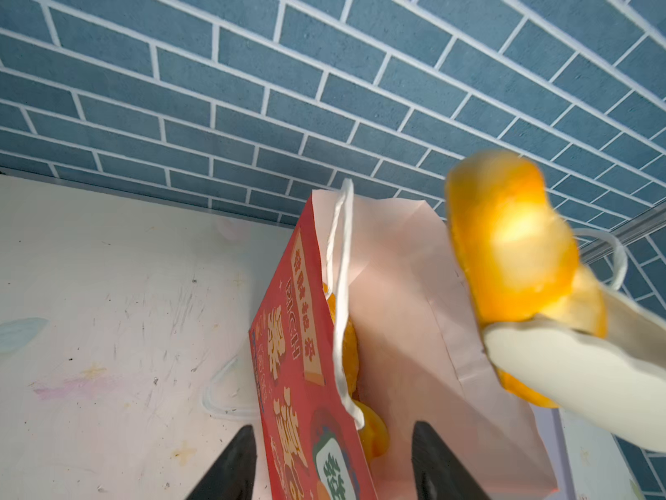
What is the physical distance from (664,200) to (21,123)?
111.8 centimetres

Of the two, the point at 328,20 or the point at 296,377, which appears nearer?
the point at 296,377

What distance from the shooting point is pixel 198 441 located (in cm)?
31.6

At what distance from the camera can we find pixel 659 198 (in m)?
0.599

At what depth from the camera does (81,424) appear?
0.945 ft

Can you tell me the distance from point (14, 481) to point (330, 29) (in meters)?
0.523

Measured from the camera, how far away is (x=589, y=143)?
18.42 inches

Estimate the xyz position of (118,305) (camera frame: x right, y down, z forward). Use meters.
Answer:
(-0.282, 0.069, 0.363)

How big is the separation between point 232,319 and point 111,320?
14.5 cm

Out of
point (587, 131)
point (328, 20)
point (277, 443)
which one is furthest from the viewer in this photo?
point (587, 131)

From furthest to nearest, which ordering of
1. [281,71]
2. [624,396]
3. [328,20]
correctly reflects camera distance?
[281,71]
[328,20]
[624,396]

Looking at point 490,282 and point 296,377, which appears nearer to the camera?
point 490,282

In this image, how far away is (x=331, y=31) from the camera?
1.041 ft

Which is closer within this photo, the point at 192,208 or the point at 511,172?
the point at 511,172

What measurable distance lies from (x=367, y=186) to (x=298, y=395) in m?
0.369

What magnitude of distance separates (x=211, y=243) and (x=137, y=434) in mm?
257

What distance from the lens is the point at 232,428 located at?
0.336 m

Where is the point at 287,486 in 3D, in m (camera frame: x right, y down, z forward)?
(-0.040, 0.194, 0.232)

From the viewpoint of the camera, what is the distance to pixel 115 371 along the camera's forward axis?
1.063 feet

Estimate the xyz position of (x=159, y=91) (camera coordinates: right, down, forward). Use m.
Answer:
(-0.207, -0.174, 0.349)

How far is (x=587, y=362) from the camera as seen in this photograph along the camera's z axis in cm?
7.8

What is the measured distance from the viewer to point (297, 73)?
346 mm

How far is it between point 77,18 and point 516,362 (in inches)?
17.47
